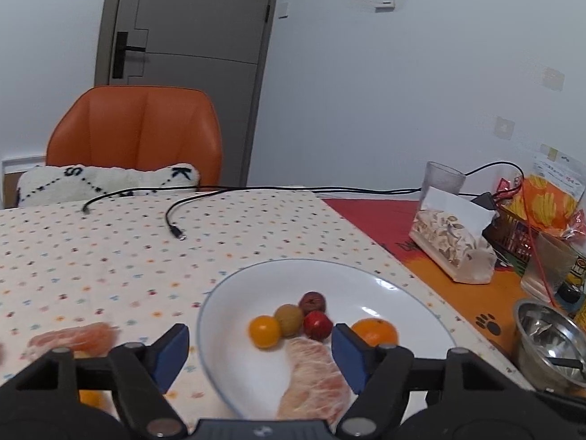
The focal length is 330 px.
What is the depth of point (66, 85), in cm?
122.7
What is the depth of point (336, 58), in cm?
114.0
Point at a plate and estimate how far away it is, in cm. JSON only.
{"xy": [251, 379], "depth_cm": 22.2}
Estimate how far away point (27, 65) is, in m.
1.070
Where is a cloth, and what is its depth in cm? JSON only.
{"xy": [43, 185], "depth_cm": 65.1}
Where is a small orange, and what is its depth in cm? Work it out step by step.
Location: (264, 328)
Edges: (248, 335), (280, 328)
Apparent span = sqrt((280 - 248)^2 + (335 - 328)^2) = 33 px
Actual span ≈ 2.5 cm
Distance from the camera = focal length * actual span / apparent span = 330 * 2.5 / 33 = 25.0 cm
